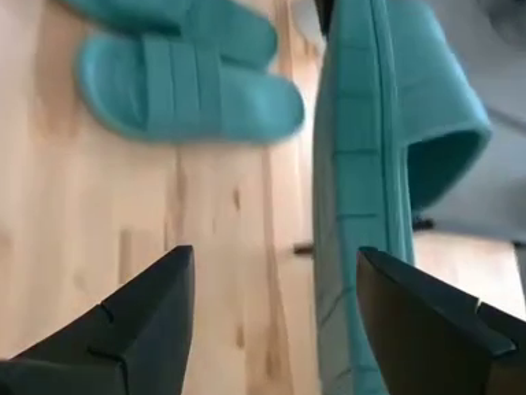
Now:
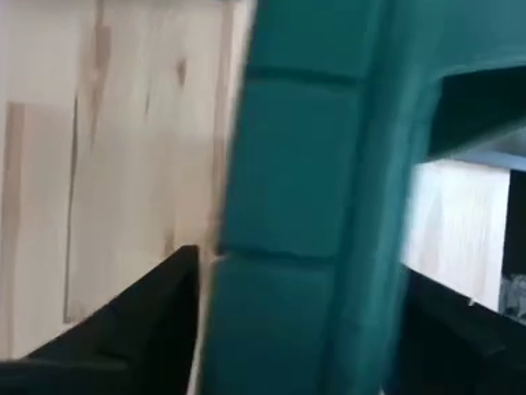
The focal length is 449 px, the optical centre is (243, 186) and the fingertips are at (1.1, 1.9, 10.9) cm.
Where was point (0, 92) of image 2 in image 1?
[116, 223]
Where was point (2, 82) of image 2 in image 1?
[116, 217]
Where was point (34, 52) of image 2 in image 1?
[137, 194]
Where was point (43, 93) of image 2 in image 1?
[143, 222]
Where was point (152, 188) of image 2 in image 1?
[223, 290]
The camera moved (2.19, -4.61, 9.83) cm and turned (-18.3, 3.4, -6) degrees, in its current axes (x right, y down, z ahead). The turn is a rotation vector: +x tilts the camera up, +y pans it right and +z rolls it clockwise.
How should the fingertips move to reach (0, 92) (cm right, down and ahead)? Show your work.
Match in image 1: (116, 223)
Lens distortion: small
Corrected for the turn = (116, 223) rotated by (18.3, -3.4, 6) degrees = (87, 61)
Parallax in x = 87 - 0 = 87 px
Pixels from centre = 87 - 243 = -156 px
Depth = (focal length * move right - pixels from centre * move ahead) / parallax = (449 * 2.19 - (-156) * 9.83) / 87 = (983.31 - (-1533.48)) / 87 = 2516.79 / 87 = 28.9 cm
Right of the camera ≈ -15.8 cm
Down from the camera ≈ -6.1 cm
Offset = (right, down, depth) - fingertips = (-15.8, -6.1, 28.9) - (1.1, 1.9, 10.9) = (-16.9, -8.0, 18.0) cm
If I closed now, would that point be between the fingertips? no
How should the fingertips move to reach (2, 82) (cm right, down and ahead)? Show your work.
Match in image 1: (116, 217)
Lens distortion: small
Corrected for the turn = (116, 217) rotated by (18.3, -3.4, 6) degrees = (87, 55)
Parallax in x = 87 - 2 = 85 px
Pixels from centre = 87 - 243 = -156 px
Depth = (focal length * move right - pixels from centre * move ahead) / parallax = (449 * 2.19 - (-156) * 9.83) / 85 = (983.31 - (-1533.48)) / 85 = 2516.79 / 85 = 29.6 cm
Right of the camera ≈ -16.2 cm
Down from the camera ≈ -6.9 cm
Offset = (right, down, depth) - fingertips = (-16.2, -6.9, 29.6) - (1.1, 1.9, 10.9) = (-17.3, -8.8, 18.7) cm
If I closed now, would that point be between the fingertips? no
